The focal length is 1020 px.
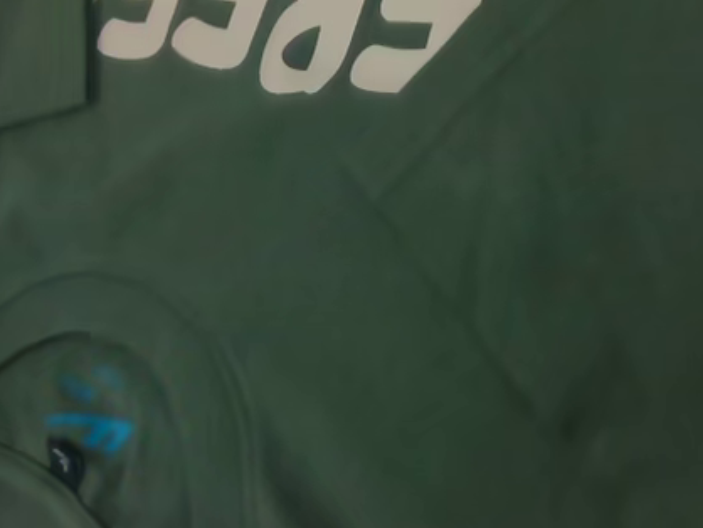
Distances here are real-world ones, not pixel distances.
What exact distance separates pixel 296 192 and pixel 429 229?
48mm

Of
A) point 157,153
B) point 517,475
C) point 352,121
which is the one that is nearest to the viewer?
point 517,475

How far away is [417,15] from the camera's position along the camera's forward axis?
278mm

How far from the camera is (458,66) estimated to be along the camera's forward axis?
0.872ft

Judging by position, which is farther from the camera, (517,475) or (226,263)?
(226,263)

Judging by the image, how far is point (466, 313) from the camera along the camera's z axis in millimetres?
246

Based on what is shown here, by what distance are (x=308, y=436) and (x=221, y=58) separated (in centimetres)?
12.7

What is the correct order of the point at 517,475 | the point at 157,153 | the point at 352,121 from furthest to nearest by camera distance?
1. the point at 157,153
2. the point at 352,121
3. the point at 517,475

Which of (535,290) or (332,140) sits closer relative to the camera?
(535,290)

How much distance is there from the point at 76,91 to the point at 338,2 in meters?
0.11

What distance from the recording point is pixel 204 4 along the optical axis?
33.1 centimetres

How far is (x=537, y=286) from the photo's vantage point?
0.24 meters

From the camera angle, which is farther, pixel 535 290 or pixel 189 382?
pixel 189 382

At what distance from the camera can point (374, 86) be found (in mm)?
281

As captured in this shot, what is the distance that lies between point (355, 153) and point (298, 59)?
0.04 metres

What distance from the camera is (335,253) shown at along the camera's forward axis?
0.899ft

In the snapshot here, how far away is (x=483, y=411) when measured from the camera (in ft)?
0.78

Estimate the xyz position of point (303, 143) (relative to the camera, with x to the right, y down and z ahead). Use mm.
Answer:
(-14, -34, 291)

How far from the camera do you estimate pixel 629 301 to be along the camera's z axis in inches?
8.76

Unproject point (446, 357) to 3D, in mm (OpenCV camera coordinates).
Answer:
(23, 23, 246)

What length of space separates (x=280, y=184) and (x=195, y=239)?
0.110 feet

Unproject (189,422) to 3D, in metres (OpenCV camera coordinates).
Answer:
(-0.047, 0.046, 0.289)

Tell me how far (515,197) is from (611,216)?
0.03 meters
